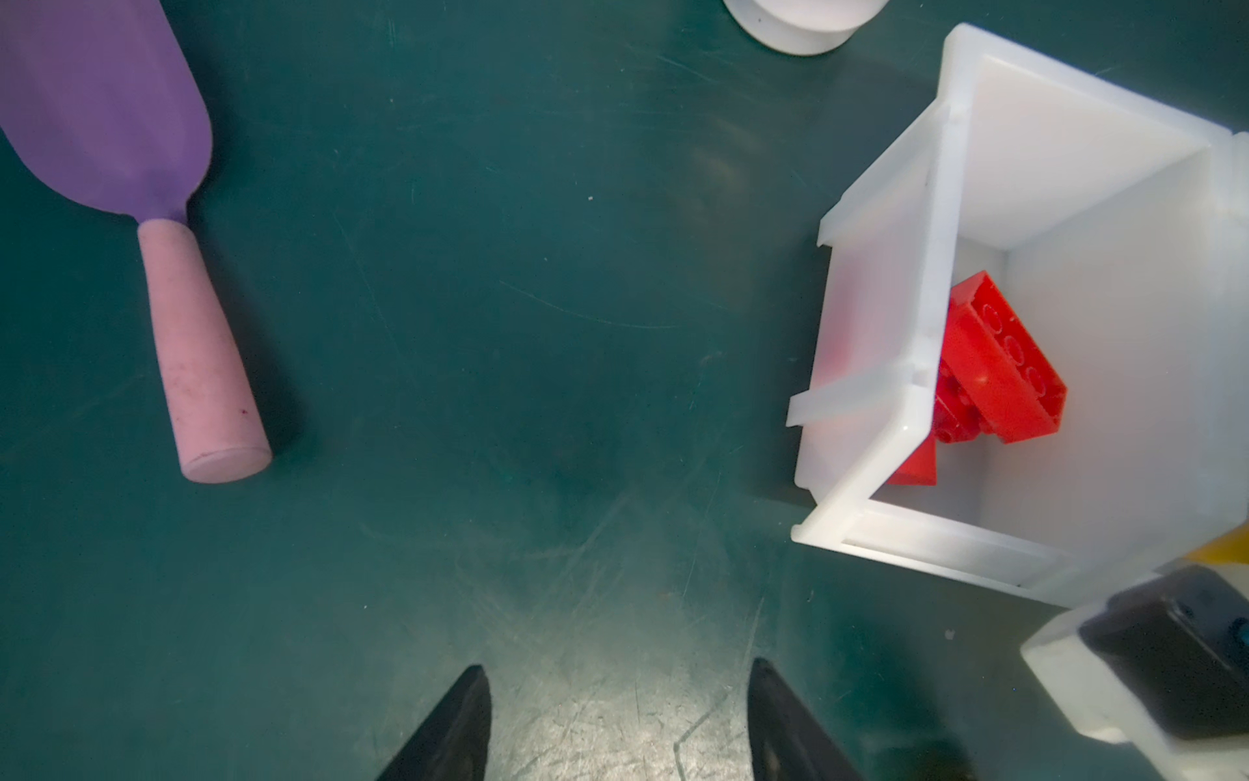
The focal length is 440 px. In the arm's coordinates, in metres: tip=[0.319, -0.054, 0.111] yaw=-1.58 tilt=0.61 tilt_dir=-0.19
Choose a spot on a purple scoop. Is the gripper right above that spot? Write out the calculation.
Purple scoop: at (101, 104)
Where the gripper would land: (583, 580)
Gap right in the picture ≈ -0.197 m
Gap up in the picture ≈ 0.184 m
Picture right, in the arm's axes = (cos(yaw), sin(yaw)) = (cos(-1.58), sin(-1.58)) = (-0.009, -1.000)
Picture up, in the arm's axes = (-sin(yaw), cos(yaw)) = (1.000, -0.009)
Move = gap right · picture right + gap up · picture up = -0.197 · (-0.009, -1.000) + 0.184 · (1.000, -0.009) = (0.186, 0.195) m
Target = tip + move = (0.319, -0.054) + (0.186, 0.195) = (0.505, 0.141) m
Length of the move = √(0.186² + 0.195²) = 0.269 m
Lined up (within 0.02 m)? 0.269 ≥ 0.02, so no
